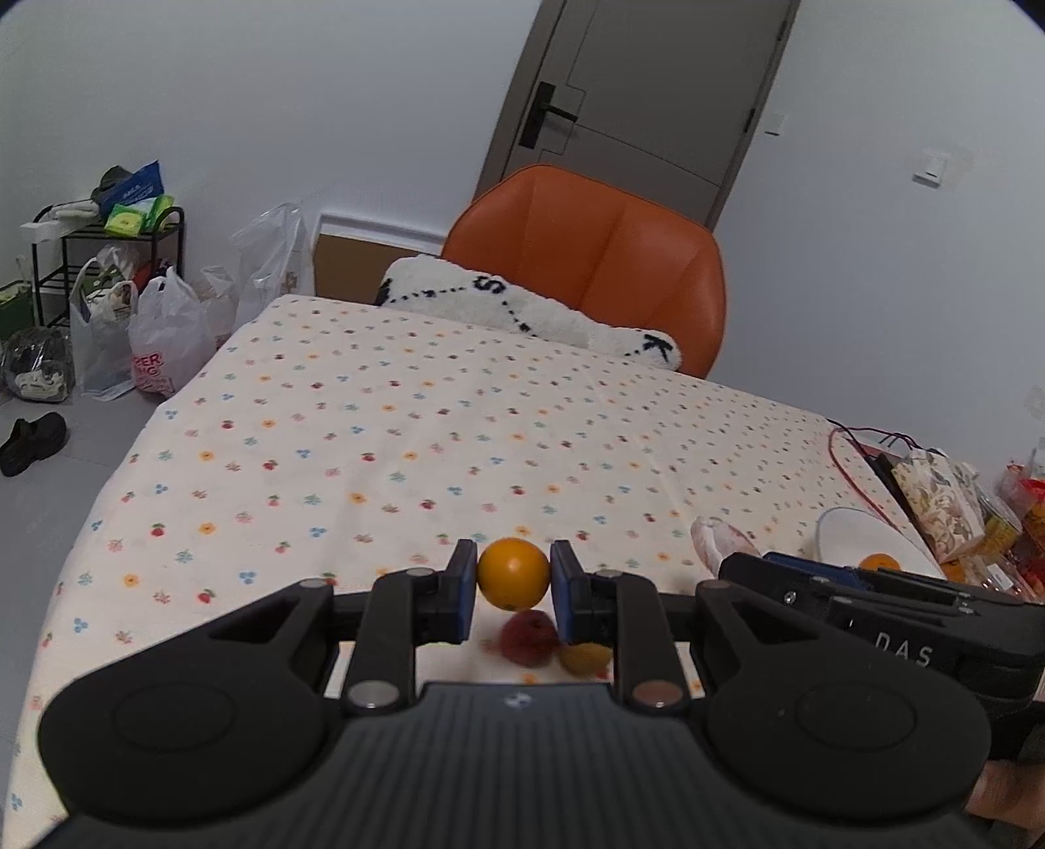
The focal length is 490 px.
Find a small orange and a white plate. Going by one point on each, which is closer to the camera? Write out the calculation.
Small orange: pixel (513, 573), depth ≈ 14.2 cm
White plate: pixel (850, 535), depth ≈ 31.6 cm
Depths: 14.2 < 31.6
Closer to the camera: small orange
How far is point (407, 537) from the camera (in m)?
0.233
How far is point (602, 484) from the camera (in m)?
0.320
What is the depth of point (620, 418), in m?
0.402
